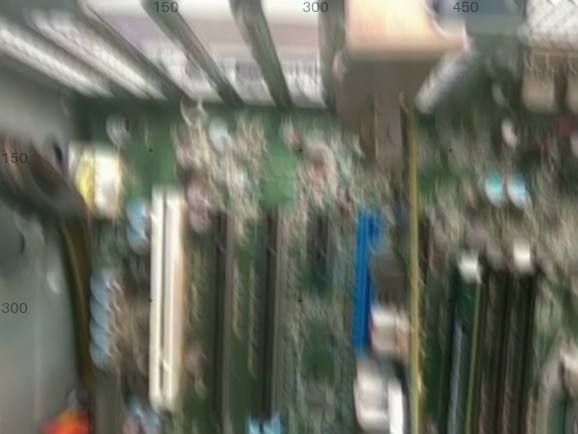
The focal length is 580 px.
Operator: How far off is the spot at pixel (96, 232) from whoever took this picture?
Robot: 0.250 meters
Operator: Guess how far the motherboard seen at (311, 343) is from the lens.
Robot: 0.243 meters
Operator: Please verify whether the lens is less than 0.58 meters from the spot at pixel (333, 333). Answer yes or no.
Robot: yes
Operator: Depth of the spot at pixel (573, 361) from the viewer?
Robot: 0.231 meters
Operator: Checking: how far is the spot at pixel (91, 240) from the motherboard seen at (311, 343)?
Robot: 0.101 meters
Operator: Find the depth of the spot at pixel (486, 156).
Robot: 0.238 meters
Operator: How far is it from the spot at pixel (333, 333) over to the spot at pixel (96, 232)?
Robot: 0.107 meters
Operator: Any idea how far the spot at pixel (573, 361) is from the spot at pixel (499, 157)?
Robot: 0.093 meters
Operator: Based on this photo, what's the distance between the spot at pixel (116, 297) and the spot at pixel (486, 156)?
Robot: 0.165 meters
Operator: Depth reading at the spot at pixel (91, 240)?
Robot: 0.249 meters
